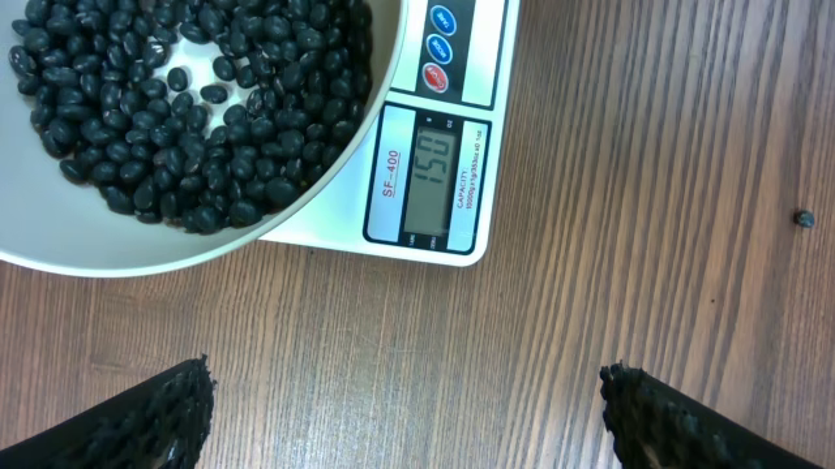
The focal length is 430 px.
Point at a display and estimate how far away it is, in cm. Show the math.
Pixel: (427, 210)
Opposite edges: (425, 233), (437, 131)
Apparent size = √((437 - 425)² + (233 - 131)²) = 103 px
Actual size ≈ 5.0 cm
Distance = focal length · actual size / apparent size = 430 · 5.0 / 103 = 20.9 cm
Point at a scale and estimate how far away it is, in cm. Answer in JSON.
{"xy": [401, 207], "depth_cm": 20.3}
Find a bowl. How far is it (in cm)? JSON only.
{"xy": [65, 236], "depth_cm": 13.6}
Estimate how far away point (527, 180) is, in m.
0.223
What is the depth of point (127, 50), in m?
0.169
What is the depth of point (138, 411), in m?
0.071
